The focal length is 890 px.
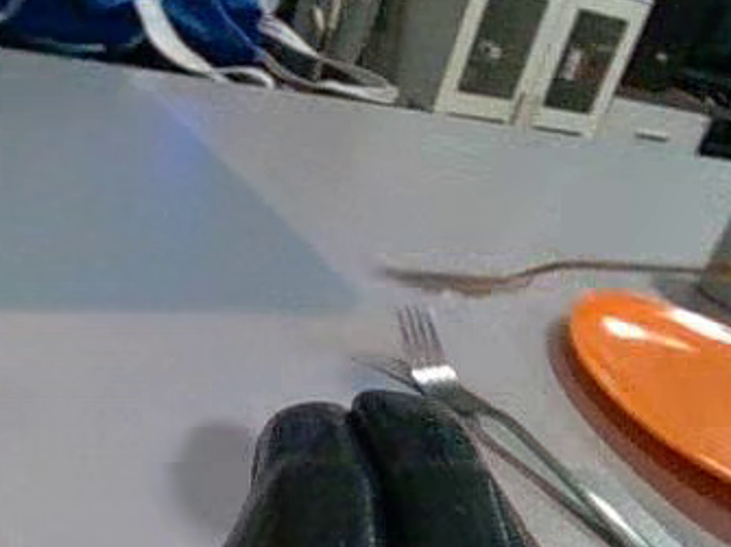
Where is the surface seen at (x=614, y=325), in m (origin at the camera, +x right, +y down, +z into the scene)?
(0.139, 0.030, 0.513)

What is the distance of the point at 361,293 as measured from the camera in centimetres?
46.7

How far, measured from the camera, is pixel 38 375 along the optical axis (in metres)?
0.321

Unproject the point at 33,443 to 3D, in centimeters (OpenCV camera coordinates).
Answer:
(-11.1, 5.7, 28.5)

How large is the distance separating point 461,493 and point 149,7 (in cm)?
83.8

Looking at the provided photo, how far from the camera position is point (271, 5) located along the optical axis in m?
1.024

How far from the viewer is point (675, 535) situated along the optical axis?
35.3 centimetres

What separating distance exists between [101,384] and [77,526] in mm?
79

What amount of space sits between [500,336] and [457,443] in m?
0.387

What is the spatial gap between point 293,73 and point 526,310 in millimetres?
538

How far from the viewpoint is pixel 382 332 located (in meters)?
0.432

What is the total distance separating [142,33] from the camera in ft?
2.751

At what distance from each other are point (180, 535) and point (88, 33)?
0.659m

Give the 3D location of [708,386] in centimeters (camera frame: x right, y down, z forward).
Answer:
(18.2, 6.2, 48.8)

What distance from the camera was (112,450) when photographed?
0.294 m

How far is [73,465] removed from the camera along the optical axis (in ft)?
0.920

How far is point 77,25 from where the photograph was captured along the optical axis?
0.814 metres
